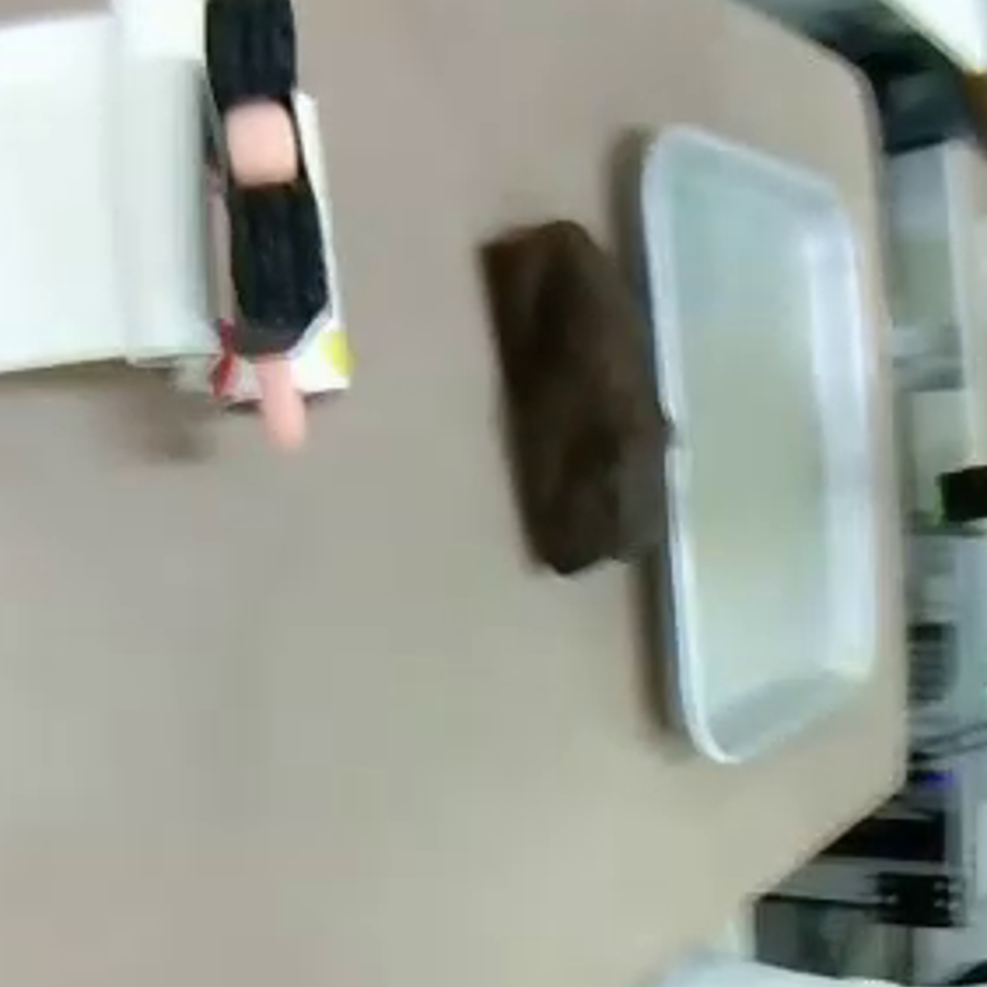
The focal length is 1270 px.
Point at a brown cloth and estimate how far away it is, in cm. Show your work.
Position in the image: (589, 428)
Edge pixels: (543, 225), (612, 557)
Apparent size = √((612 − 543)² + (557 − 225)²) = 339 px
True size ≈ 15.8 cm
Depth = focal length × true size ÷ apparent size = 1270 × 15.8 ÷ 339 = 59.2 cm
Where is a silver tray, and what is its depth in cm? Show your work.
Position in the image: (750, 243)
Edge pixels: (748, 151), (782, 741)
Apparent size = √((782 − 748)² + (741 − 151)²) = 591 px
True size ≈ 36.6 cm
Depth = focal length × true size ÷ apparent size = 1270 × 36.6 ÷ 591 = 78.6 cm
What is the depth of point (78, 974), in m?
0.402
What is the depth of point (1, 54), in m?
0.320
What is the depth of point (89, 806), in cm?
40.5
